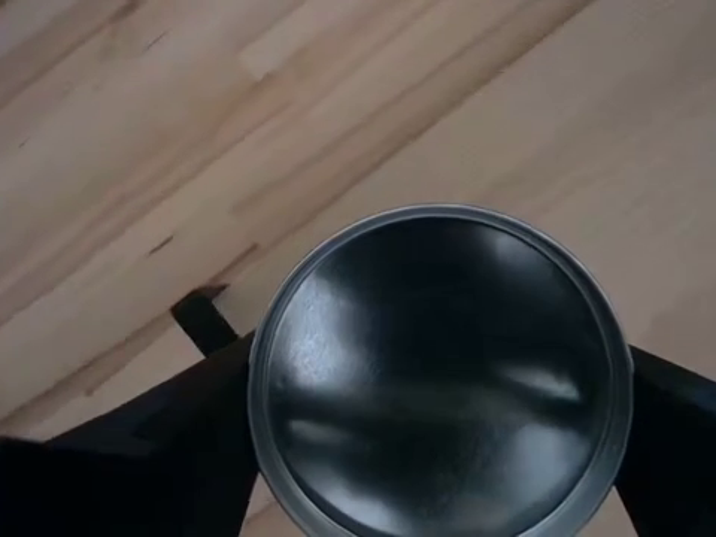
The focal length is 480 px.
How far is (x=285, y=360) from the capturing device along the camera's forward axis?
0.293 feet

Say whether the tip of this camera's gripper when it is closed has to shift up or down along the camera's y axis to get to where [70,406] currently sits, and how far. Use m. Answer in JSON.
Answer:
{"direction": "down", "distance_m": 0.073}

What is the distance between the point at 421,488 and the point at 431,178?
12.8cm

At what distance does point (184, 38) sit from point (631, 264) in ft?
1.012

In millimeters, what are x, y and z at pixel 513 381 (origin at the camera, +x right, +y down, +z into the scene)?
(28, 20, 84)

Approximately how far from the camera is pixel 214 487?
0.075 meters

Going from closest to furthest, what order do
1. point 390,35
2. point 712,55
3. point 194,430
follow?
point 194,430
point 712,55
point 390,35

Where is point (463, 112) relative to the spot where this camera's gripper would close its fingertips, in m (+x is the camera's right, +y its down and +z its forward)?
(0.023, -0.081, 0.078)

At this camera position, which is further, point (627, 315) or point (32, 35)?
point (32, 35)

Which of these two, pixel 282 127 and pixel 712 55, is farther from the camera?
pixel 282 127

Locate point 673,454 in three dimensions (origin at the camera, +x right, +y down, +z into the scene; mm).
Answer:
(49, 29, 71)

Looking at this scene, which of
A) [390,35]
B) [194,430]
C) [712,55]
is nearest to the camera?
[194,430]

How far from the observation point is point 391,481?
0.276 feet

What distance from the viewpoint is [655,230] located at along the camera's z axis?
18.5 cm

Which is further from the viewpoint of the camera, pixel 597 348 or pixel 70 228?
pixel 70 228

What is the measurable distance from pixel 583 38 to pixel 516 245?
0.144m

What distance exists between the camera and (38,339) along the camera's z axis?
1.103 feet

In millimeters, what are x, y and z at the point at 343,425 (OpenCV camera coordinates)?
(-2, 28, 86)

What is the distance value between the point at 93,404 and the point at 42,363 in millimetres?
44

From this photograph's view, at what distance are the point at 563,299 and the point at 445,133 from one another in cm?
11.8

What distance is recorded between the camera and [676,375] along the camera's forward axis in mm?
78

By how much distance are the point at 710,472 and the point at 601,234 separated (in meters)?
0.137

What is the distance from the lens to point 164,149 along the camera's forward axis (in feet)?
1.092

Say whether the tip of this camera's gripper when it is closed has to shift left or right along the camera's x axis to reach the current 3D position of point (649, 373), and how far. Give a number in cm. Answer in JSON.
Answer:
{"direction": "right", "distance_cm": 3.3}

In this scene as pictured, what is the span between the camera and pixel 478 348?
85mm

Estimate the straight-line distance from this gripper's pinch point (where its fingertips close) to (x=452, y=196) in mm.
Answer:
94

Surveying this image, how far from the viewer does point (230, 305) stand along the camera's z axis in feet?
0.623
